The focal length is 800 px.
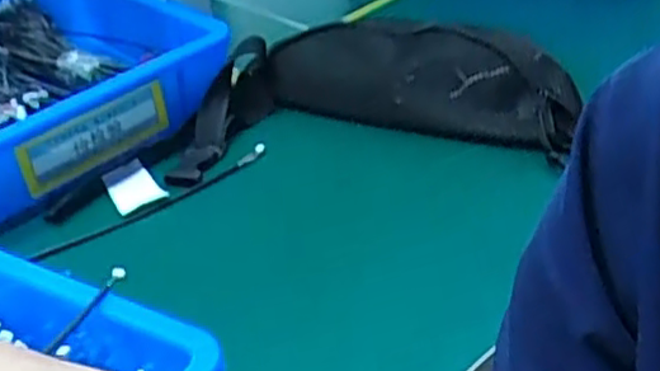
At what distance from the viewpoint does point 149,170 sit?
0.636 m

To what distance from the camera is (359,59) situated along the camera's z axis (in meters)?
0.667

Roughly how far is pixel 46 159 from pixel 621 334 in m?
0.465

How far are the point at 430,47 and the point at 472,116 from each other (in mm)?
70

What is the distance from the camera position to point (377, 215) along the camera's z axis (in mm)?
725

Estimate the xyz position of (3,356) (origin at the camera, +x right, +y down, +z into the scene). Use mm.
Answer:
(-119, 62, 288)

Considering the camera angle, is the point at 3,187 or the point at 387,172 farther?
the point at 387,172

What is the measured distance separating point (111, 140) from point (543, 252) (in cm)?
42.3

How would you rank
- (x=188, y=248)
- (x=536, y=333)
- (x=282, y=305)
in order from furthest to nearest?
(x=282, y=305), (x=188, y=248), (x=536, y=333)

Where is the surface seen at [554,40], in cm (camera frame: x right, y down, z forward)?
(23.1, -15.0, 83.5)

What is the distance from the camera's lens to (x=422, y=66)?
650 mm

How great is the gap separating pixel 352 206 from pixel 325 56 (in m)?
0.135

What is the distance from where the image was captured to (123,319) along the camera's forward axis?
39.8 centimetres

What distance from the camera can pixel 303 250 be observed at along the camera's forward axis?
0.719m

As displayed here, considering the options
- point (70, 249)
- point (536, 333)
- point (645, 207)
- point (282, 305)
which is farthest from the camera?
point (282, 305)

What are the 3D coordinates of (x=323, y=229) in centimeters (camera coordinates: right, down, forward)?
(-0.6, 3.9, 71.5)

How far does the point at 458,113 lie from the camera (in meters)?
0.638

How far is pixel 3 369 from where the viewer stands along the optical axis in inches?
11.20

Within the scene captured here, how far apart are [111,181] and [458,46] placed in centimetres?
29.8

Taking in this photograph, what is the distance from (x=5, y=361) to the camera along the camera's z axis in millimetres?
287

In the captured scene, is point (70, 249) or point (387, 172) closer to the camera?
point (70, 249)

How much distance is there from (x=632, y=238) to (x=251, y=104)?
0.449 metres
